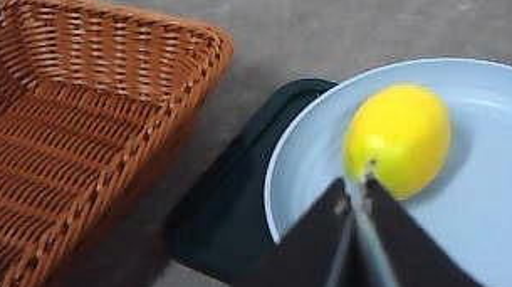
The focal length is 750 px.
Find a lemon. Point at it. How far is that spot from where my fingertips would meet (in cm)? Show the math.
Where the fingertips would meet: at (360, 233), depth ≈ 12.3 cm
Lemon: at (398, 133), depth ≈ 40.7 cm
Ahead = object depth - fingertip depth = 40.7 - 12.3 = 28.4 cm
Right of the fingertips ≈ 2.3 cm
Down from the fingertips ≈ 1.5 cm
Total distance = √(ahead² + right² + down²) = √(28.4² + 2.3² + 1.5²) = 28.5 cm
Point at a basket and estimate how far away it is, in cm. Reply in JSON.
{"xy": [29, 125], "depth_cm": 50.7}
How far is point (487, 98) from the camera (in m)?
0.48
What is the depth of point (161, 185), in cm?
46.6
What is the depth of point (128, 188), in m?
0.41
